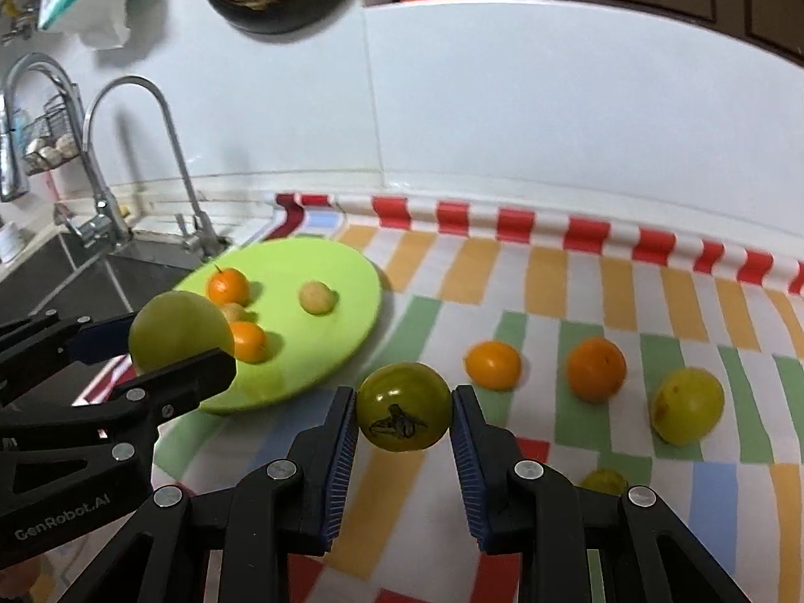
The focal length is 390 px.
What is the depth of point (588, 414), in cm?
22.3
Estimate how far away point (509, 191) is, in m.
0.383
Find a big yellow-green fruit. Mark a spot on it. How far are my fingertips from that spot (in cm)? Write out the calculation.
Where the fingertips would meet: pixel (406, 399), depth ≈ 12.9 cm
Big yellow-green fruit: pixel (403, 403), depth ≈ 10.8 cm
Ahead = object depth - fingertip depth = 10.8 - 12.9 = -2.1 cm
Right of the fingertips ≈ -0.1 cm
Down from the fingertips ≈ -0.5 cm
Distance = sqrt(ahead^2 + right^2 + down^2) = sqrt((-2.1)^2 + (-0.1)^2 + (-0.5)^2) = 2.2 cm
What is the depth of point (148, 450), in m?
0.088
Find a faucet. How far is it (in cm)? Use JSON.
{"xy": [204, 239], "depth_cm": 44.6}
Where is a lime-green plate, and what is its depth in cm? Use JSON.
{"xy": [309, 346], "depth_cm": 28.9}
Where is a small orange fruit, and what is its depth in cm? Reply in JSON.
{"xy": [594, 366], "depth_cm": 21.7}
